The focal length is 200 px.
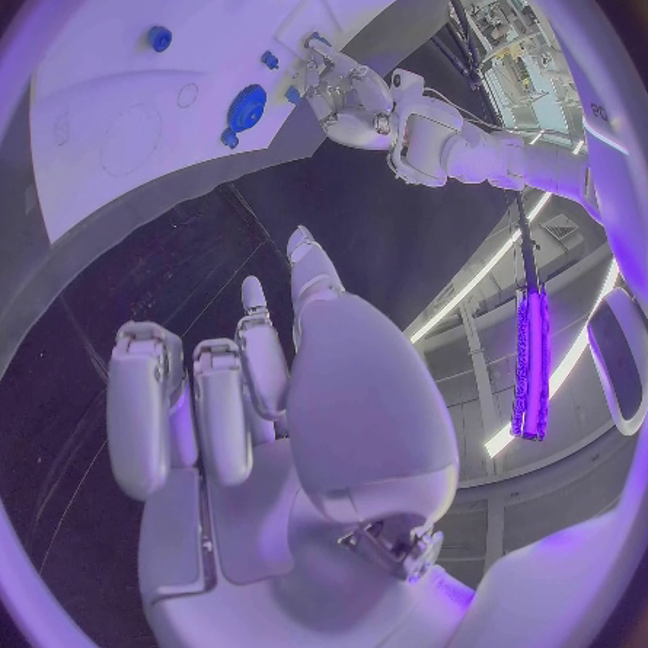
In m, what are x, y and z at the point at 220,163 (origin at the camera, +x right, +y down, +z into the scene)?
(-0.173, -0.221, 0.262)

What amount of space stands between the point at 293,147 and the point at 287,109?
0.711ft

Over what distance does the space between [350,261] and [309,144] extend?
62.6 cm

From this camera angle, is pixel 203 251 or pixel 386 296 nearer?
pixel 203 251

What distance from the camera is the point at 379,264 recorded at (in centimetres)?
116.3

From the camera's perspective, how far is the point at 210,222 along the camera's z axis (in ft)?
2.237

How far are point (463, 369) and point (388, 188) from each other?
253.0 cm

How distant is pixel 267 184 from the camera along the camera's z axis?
0.847 meters

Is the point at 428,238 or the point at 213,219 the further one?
the point at 428,238

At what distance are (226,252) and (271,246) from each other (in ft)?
0.786

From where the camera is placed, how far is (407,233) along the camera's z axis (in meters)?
1.085

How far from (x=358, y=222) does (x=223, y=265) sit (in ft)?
2.377

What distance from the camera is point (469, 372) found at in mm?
2420

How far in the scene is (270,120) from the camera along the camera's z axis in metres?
0.272

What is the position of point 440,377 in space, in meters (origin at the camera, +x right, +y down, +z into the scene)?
(1.725, 0.634, 2.590)

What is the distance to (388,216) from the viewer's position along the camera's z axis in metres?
1.022

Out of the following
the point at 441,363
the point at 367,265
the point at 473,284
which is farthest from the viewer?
the point at 441,363

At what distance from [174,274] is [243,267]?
0.313 metres

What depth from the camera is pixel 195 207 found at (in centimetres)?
61.6

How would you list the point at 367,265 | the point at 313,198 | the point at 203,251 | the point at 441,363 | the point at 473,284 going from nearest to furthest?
the point at 203,251 < the point at 313,198 < the point at 367,265 < the point at 473,284 < the point at 441,363

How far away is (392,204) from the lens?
0.992 metres

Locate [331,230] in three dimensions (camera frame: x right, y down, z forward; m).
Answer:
(0.044, -0.408, 1.029)

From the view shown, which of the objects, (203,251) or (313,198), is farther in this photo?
(313,198)
